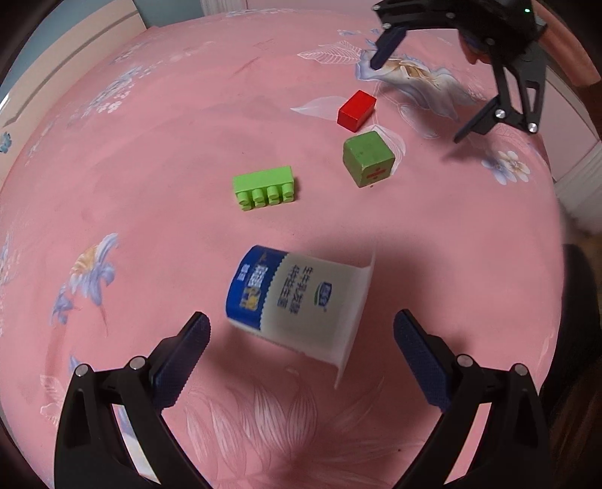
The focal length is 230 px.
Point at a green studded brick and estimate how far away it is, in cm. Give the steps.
Position in the image: (265, 188)
Endpoints: (235, 194), (294, 182)
Apparent size = sqrt((294 - 235)^2 + (194 - 182)^2) = 60 px
Physical size: about 4.3 cm
Distance = focal length * physical size / apparent size = 230 * 4.3 / 60 = 16.5 cm
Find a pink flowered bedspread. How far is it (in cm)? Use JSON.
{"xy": [151, 151], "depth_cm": 19.8}
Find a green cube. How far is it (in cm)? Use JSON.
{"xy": [369, 158], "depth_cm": 15.1}
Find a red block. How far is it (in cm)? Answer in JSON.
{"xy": [356, 110], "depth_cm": 17.6}
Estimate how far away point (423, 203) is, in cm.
16.2
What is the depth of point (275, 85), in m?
0.227
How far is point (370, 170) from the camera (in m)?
0.155
